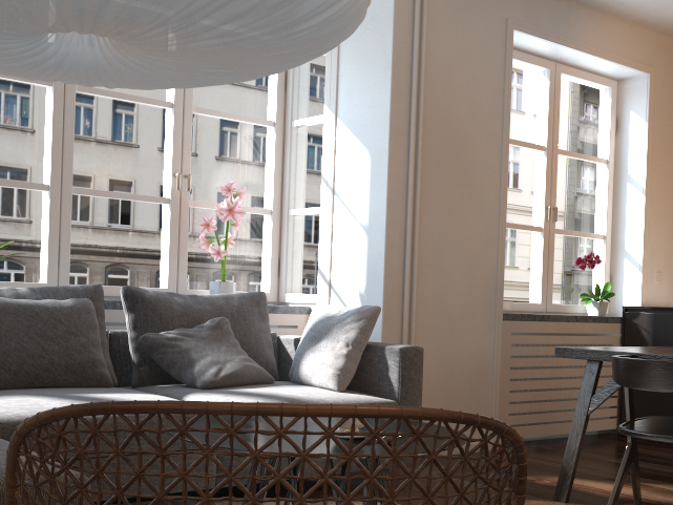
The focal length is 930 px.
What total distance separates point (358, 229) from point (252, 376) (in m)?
1.22

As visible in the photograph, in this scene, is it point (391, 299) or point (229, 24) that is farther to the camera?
point (391, 299)

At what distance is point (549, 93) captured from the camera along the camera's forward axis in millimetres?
6161

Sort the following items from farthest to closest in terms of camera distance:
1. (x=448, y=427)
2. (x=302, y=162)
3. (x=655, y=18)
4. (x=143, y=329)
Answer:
(x=302, y=162) → (x=655, y=18) → (x=143, y=329) → (x=448, y=427)

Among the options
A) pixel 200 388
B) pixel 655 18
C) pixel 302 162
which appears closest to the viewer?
pixel 200 388

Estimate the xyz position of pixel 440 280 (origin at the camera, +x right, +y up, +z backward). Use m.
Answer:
(0.58, -0.16, -5.17)

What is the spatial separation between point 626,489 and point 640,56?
3295 mm

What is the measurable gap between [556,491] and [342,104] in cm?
244

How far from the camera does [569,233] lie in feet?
20.7

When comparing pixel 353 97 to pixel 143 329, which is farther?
pixel 353 97

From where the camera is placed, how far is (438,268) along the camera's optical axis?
5.16 m

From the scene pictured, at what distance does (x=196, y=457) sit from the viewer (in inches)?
138

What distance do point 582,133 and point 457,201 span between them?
162 feet

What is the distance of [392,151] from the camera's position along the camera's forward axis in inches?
195

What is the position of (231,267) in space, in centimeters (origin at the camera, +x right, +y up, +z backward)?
(-609, -87, -5396)

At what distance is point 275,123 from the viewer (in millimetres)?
5651

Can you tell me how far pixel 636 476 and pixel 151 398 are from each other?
80.0 inches

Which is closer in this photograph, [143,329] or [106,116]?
[143,329]

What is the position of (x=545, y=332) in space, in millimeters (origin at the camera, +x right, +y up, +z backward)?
(1295, -496, -5730)

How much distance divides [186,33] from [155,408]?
1335mm

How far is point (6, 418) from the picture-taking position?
3.10m

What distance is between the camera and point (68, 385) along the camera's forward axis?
386cm

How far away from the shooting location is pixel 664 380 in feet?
11.1
